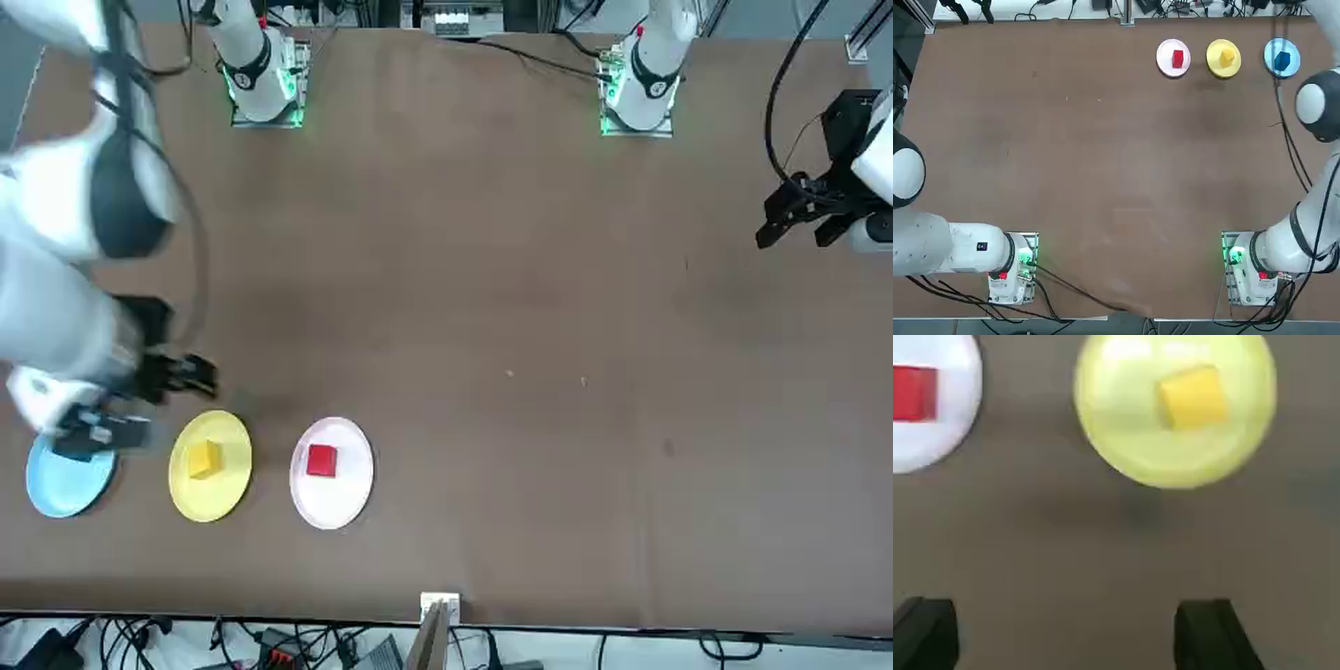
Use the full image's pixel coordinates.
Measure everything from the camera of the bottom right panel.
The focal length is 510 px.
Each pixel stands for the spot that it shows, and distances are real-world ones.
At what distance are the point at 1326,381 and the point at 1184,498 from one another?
0.18 meters

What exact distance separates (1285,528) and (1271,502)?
1.25 inches

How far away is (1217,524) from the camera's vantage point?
51.9 cm

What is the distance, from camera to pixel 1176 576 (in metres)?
0.53

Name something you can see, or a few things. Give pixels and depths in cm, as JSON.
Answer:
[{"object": "red cube", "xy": [898, 390], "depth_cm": 42.2}]

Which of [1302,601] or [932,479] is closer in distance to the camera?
[932,479]

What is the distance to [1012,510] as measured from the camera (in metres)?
0.51

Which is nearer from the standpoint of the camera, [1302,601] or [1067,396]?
[1067,396]

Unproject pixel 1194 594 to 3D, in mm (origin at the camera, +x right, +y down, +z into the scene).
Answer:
(80, 93, 536)

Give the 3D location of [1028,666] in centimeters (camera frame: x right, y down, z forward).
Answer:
(-9.4, 17.2, 55.4)

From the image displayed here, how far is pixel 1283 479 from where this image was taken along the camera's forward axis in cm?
50.9

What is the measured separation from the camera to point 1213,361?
472 mm

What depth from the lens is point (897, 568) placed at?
524 millimetres

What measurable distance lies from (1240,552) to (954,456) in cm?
30.3

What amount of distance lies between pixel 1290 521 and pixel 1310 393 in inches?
5.04

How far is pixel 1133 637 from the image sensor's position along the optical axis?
54.8 cm

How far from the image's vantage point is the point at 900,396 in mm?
423

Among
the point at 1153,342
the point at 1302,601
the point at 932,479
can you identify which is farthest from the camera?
the point at 1302,601
